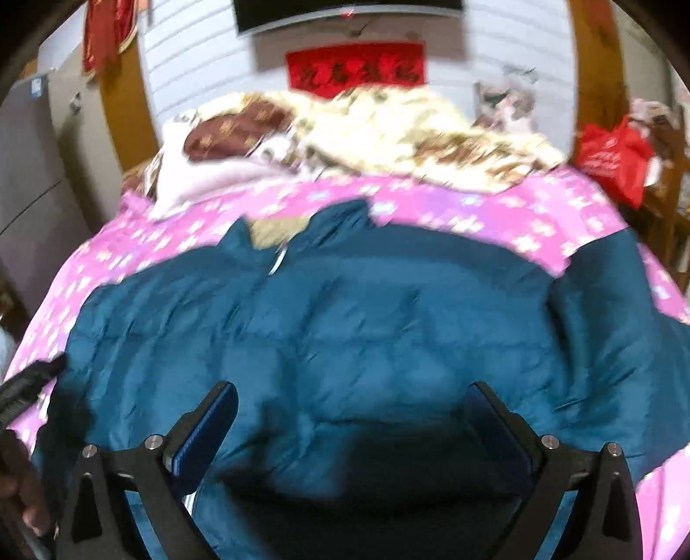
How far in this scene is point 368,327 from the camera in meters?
0.161

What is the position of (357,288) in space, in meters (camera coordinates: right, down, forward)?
(0.009, 0.006, 0.196)

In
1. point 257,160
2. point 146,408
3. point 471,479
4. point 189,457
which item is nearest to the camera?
point 189,457

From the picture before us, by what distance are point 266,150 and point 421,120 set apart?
0.459 meters

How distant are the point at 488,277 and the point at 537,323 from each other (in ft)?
0.236

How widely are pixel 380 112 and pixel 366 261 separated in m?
0.700

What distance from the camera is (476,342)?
144 mm

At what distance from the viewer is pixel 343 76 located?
771mm

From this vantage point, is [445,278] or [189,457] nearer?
[189,457]

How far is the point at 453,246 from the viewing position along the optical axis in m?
0.250

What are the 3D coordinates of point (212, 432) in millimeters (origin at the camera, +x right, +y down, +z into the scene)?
(-47, 52, 75)

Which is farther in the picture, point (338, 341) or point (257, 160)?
point (257, 160)

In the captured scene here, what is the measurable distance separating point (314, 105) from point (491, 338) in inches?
33.72

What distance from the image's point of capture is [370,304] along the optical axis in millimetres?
175

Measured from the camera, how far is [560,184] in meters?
0.445

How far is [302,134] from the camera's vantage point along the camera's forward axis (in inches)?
22.32

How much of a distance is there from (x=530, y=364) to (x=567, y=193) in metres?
0.529

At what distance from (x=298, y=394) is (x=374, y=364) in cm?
4.7

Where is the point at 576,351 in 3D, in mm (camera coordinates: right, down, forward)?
(154, 42, 125)

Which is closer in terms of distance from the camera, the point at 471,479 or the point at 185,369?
the point at 471,479

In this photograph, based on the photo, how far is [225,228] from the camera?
43.3 centimetres

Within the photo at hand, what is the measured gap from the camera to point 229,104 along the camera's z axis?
1.893ft

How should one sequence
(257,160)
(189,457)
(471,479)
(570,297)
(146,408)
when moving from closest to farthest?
(189,457)
(471,479)
(146,408)
(570,297)
(257,160)
